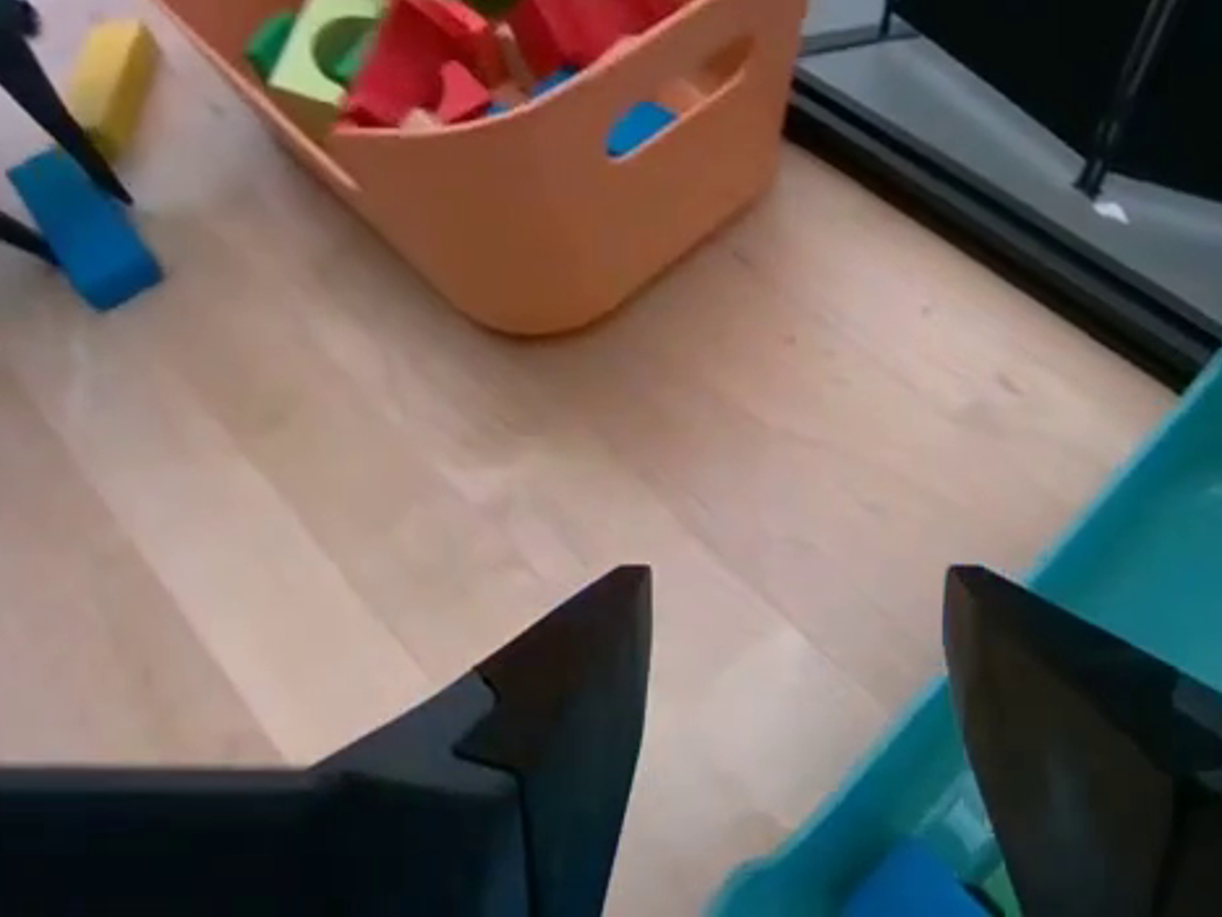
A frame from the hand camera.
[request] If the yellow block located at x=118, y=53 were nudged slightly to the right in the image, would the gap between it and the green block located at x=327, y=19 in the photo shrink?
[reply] Yes.
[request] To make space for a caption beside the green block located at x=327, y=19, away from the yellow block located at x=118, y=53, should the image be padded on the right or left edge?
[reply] Right.
